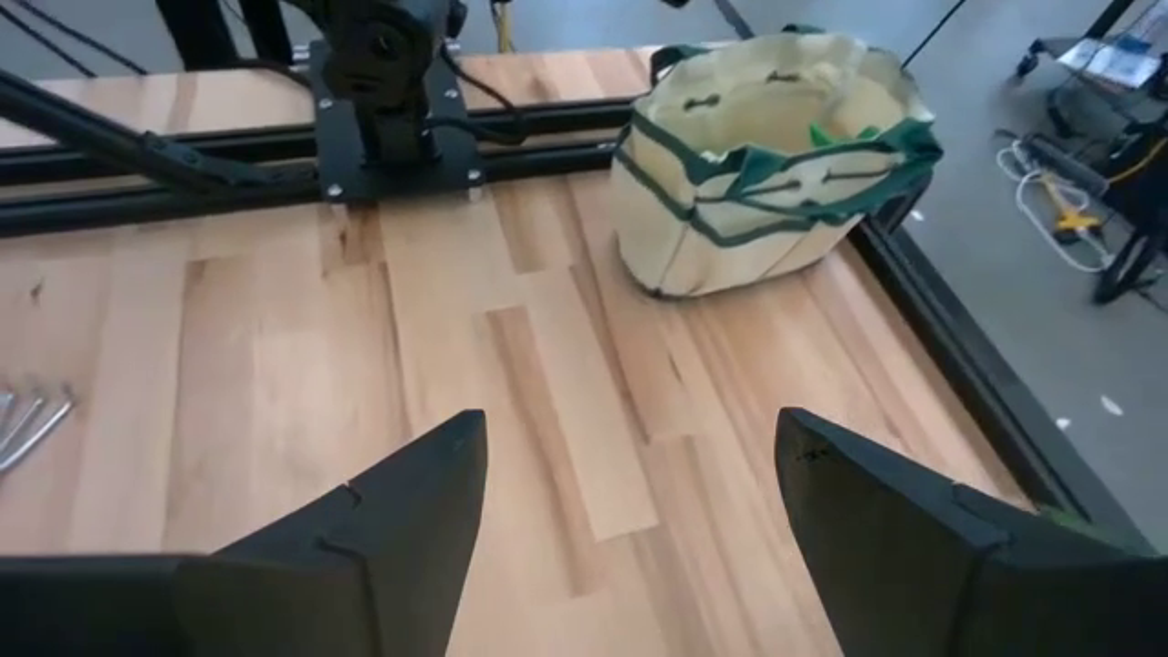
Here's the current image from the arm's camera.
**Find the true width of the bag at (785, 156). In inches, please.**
7.9 inches.

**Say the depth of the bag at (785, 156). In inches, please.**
13.5 inches.

